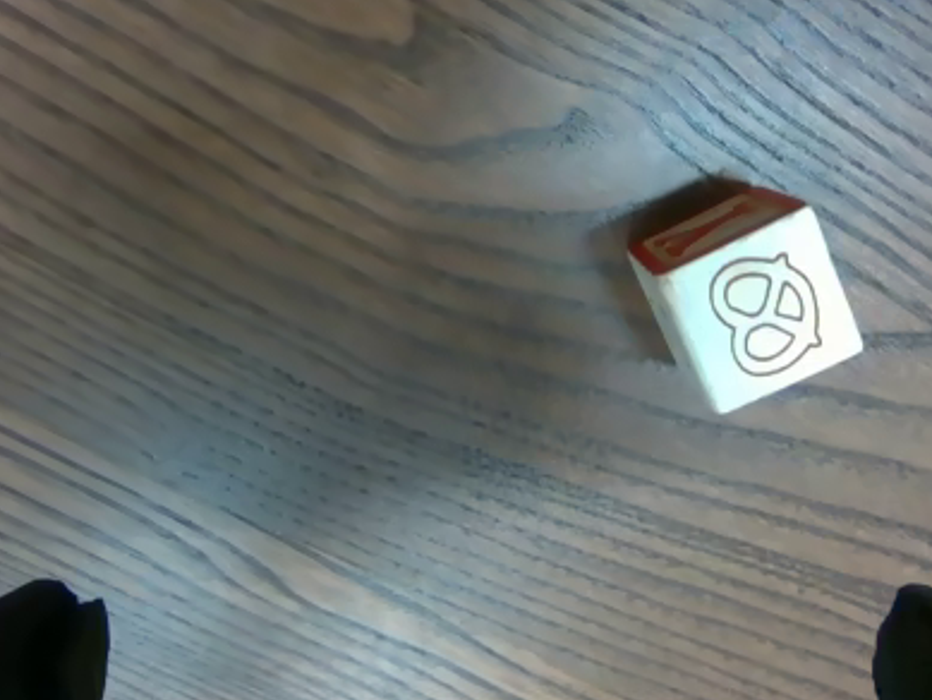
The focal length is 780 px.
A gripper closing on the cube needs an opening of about 3.1 cm.
